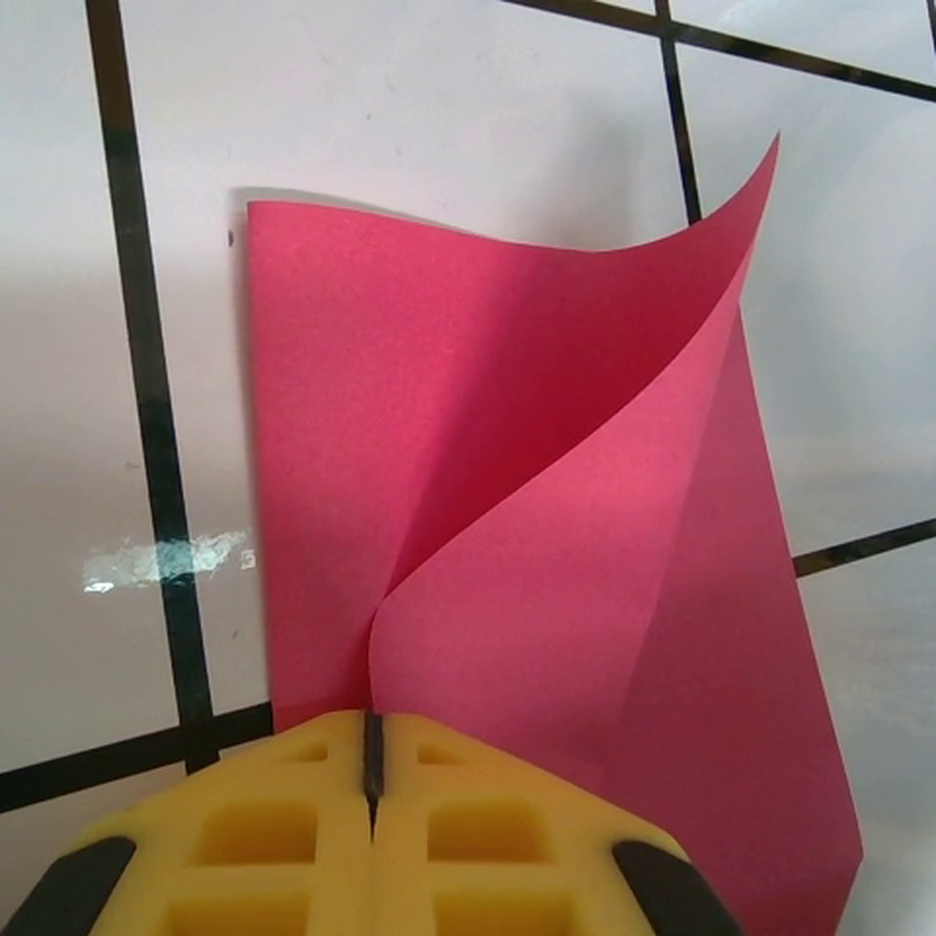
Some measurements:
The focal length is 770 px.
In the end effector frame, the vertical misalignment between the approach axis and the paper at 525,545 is 16mm up.
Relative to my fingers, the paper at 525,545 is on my right.
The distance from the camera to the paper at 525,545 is 107mm.
